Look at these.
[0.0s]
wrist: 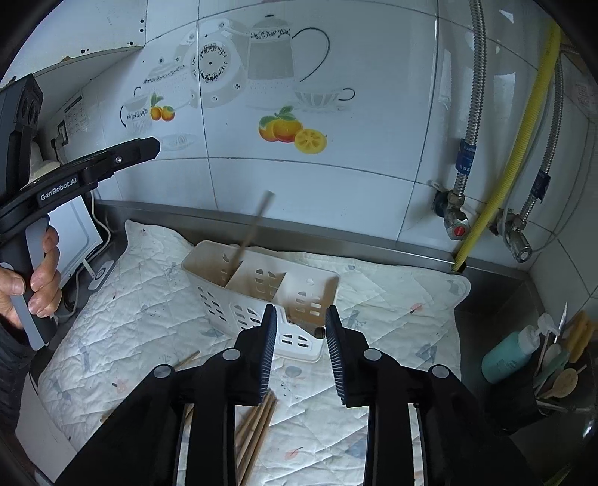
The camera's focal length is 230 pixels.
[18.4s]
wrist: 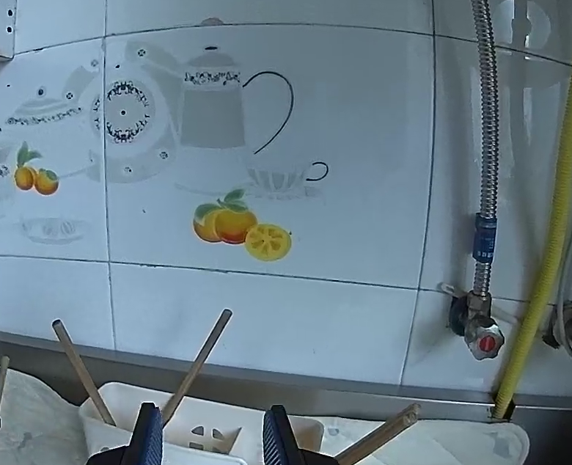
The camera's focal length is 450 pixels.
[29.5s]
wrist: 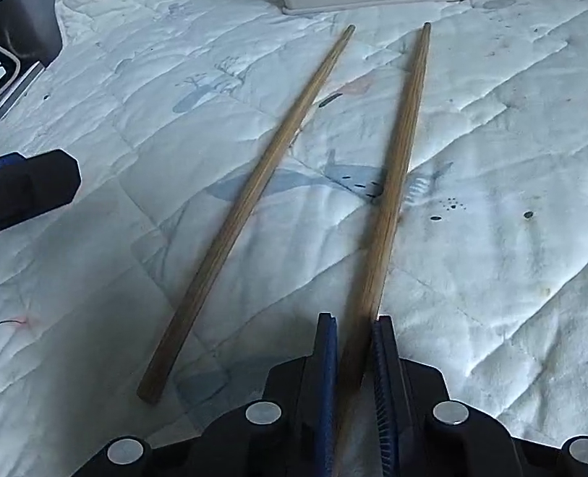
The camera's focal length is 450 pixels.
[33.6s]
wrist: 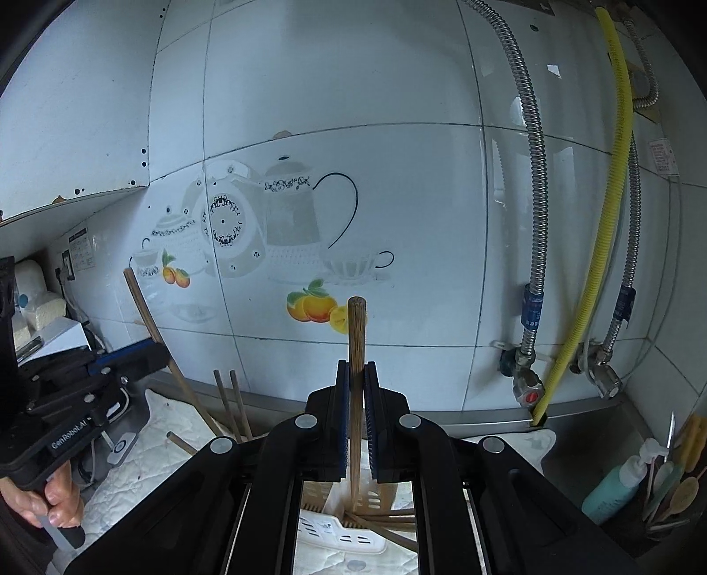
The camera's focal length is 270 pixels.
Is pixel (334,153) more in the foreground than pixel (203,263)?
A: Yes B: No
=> A
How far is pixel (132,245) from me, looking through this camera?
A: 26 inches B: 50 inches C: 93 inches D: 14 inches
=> D
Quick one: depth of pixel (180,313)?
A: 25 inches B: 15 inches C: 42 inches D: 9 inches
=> B
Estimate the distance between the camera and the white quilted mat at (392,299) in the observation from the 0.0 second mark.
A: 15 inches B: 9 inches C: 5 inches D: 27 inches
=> A
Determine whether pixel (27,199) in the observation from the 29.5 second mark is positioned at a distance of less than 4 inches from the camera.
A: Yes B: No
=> B
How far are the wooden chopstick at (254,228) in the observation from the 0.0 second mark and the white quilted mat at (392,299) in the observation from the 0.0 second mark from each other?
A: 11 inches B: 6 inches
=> A
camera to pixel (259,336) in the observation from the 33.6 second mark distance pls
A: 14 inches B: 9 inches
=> A
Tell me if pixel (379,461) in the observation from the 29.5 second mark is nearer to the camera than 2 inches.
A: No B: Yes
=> A
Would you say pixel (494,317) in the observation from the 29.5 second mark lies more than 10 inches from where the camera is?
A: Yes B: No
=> B
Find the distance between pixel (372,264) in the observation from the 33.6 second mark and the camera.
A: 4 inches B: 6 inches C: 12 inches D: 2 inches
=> C
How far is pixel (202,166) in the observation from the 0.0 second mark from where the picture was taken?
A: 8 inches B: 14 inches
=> B
